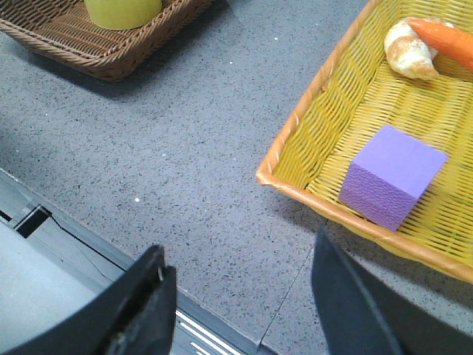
Looking down from my wrist, is the purple block at [389, 174] off to my left?
No

Looking down from my wrist, is the carrot at [454, 42] off to my left?
No

Looking down from my wrist, is the yellow basket at [355, 96] off to my left?
No

How far forward of the tool tip is the carrot at [454, 42], along the tool axis (millimetres)? Leave out the unit.
340

Approach-axis distance from fingertips to the yellow basket at [355, 96], please. [millimetres] Leave out the unit.
337

Per the end effector's camera, does it need to go up or down to point at the carrot at [454, 42]?
up

